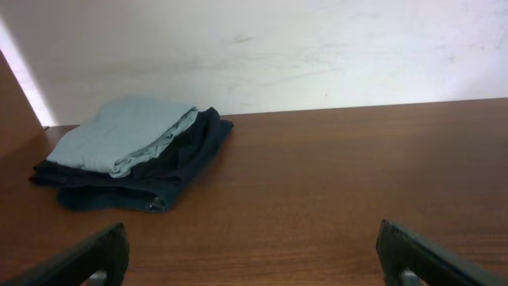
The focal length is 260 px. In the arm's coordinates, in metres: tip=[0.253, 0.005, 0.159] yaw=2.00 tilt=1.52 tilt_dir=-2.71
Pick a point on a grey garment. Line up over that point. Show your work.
Grey garment: pixel (124, 137)
Where the gripper would land: below the picture
Offset right in the picture ≈ -0.216 m
Offset up in the picture ≈ 0.299 m
Picture right, in the arm's axes = (cos(yaw), sin(yaw)) = (cos(2.00), sin(2.00)) = (-0.416, 0.909)
Picture up, in the arm's axes = (-sin(yaw), cos(yaw)) = (-0.909, -0.416)
Move = offset right · picture right + offset up · picture up = -0.216 · (-0.416, 0.909) + 0.299 · (-0.909, -0.416) = (-0.182, -0.321) m
New position = tip + move = (0.253, 0.005) + (-0.182, -0.321) = (0.071, -0.316) m
Distance to move = √((-0.182)² + (-0.321)²) = 0.369 m
Lined up before moving (within 0.02 m)? 0.369 ≥ 0.02, so no
